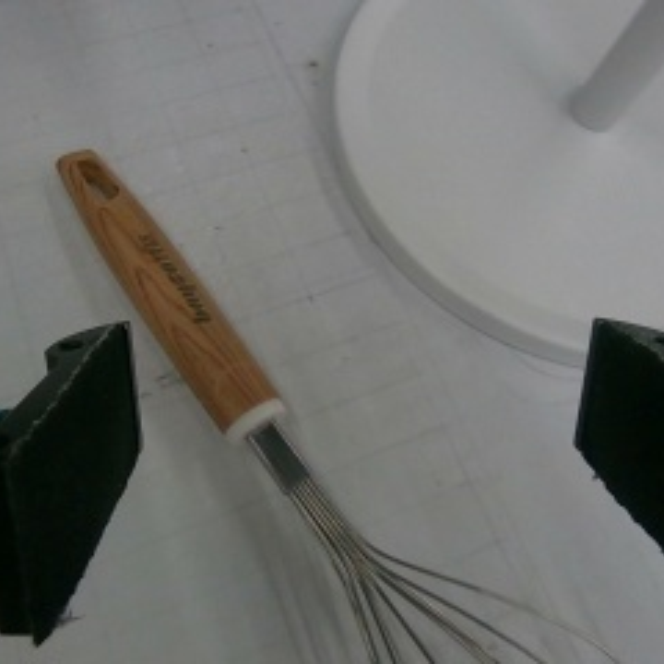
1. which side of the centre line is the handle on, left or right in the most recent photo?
left
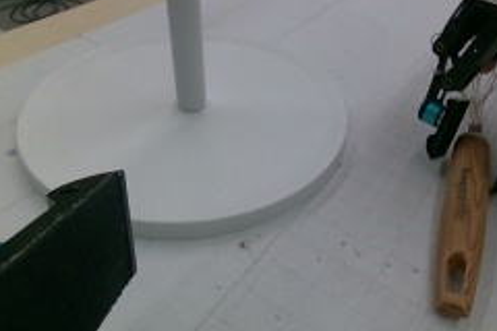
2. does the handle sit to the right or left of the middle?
right
